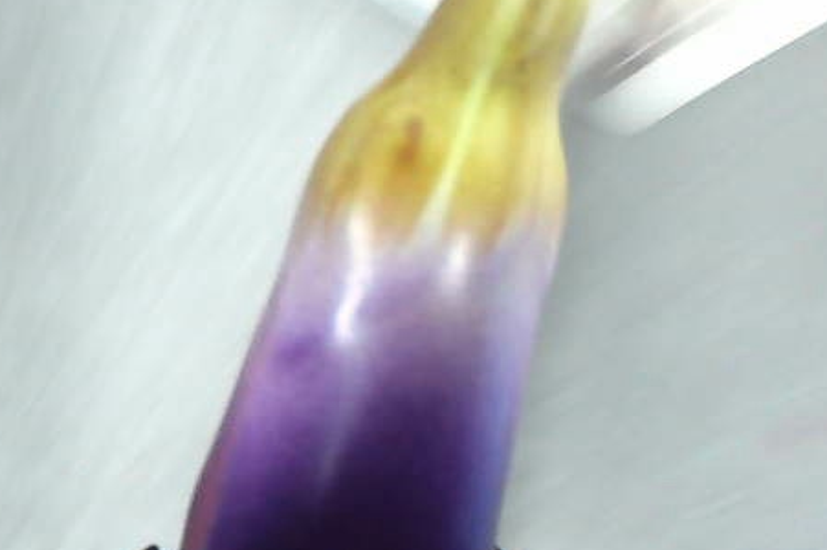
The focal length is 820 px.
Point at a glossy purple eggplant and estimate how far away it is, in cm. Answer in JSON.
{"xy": [426, 354], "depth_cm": 9.0}
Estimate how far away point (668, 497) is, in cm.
29.5
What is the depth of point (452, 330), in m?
0.09
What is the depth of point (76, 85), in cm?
26.1
